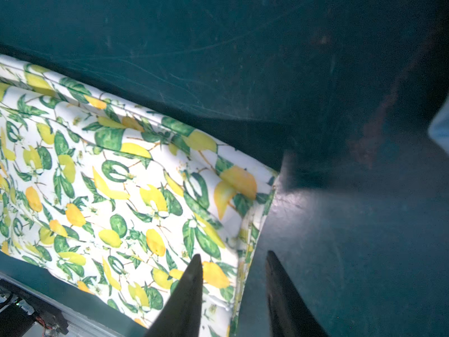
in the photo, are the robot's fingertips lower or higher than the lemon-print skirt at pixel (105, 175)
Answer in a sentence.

The robot's fingertips are lower in the photo.

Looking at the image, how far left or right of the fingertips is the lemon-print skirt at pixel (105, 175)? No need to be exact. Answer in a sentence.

The horizontal offset in the image from the tool tip to the lemon-print skirt at pixel (105, 175) is 9cm to the left.

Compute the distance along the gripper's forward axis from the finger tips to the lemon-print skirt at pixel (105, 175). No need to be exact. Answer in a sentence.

The gripper's remaining advance to be level with the lemon-print skirt at pixel (105, 175) is 6cm.

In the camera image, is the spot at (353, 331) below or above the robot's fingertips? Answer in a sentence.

In the camera image, the spot at (353, 331) is below the robot's fingertips.

